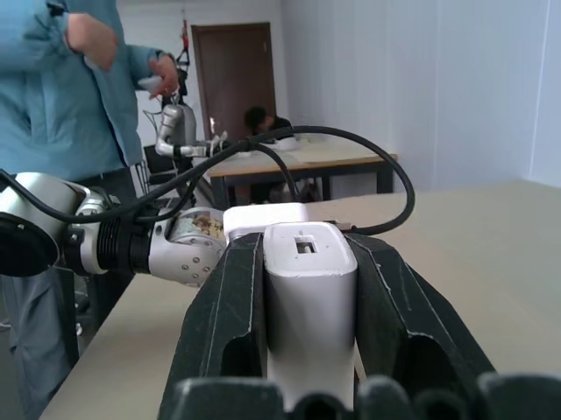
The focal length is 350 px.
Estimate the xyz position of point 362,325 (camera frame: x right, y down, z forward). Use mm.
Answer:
(19, 26, 77)

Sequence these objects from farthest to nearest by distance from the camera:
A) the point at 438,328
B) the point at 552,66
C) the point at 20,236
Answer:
the point at 552,66, the point at 20,236, the point at 438,328

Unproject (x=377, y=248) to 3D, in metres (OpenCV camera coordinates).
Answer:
(0.024, 0.009, 0.080)

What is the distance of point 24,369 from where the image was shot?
2.828 feet

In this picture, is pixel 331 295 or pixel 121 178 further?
pixel 121 178

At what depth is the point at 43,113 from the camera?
83.4cm

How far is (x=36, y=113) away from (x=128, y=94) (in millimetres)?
270

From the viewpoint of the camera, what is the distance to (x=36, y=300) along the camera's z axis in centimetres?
84.5

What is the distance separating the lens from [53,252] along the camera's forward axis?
0.869 feet

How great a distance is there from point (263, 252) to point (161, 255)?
21.2 cm

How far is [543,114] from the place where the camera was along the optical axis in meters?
0.74

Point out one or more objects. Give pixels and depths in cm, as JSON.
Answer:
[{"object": "white charger", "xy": [308, 290], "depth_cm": 7.6}, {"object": "blue shirt", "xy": [70, 96], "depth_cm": 86.2}]

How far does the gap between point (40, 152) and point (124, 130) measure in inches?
8.60

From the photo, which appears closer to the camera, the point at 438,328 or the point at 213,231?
the point at 438,328

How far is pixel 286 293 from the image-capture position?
7.6 centimetres

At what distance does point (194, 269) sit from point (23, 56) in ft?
2.34

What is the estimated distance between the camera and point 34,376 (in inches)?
34.12

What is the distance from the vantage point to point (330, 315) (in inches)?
3.09
